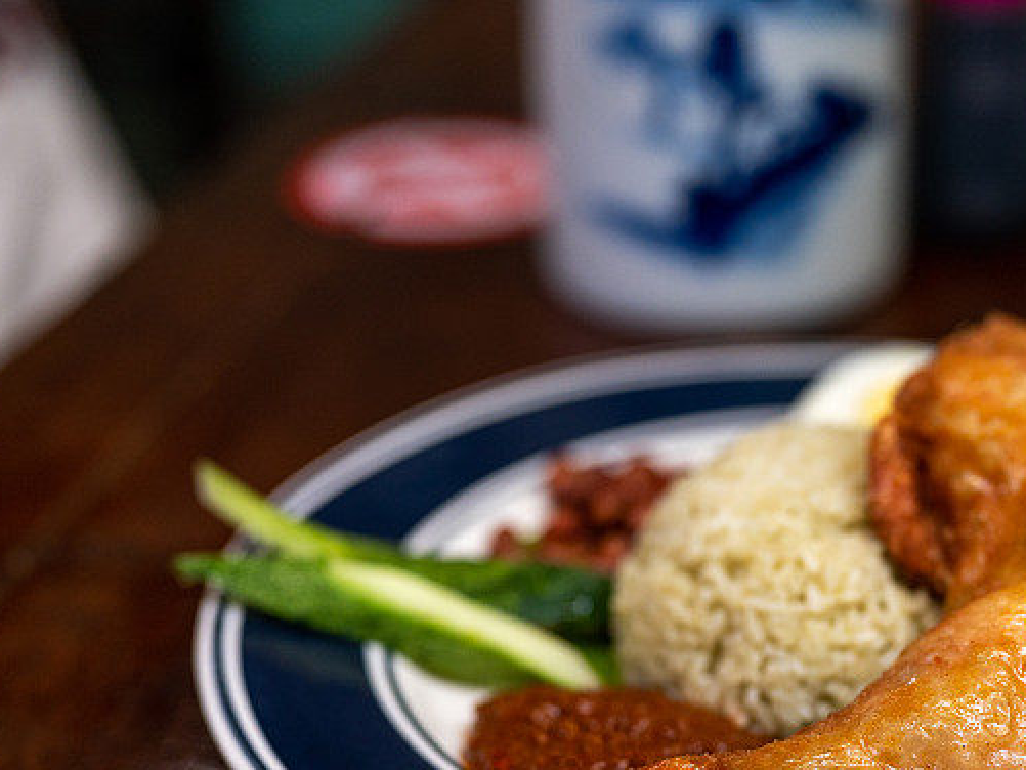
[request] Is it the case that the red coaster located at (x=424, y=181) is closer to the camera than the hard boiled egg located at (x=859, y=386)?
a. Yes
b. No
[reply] b
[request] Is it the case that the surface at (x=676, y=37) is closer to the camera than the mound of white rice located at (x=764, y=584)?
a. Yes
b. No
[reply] b
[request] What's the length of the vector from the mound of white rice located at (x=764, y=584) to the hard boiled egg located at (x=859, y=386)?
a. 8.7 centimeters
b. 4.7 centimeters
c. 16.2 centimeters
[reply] a
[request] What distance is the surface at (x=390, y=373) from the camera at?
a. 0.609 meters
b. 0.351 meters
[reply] a
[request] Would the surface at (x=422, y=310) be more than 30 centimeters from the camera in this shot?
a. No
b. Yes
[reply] b
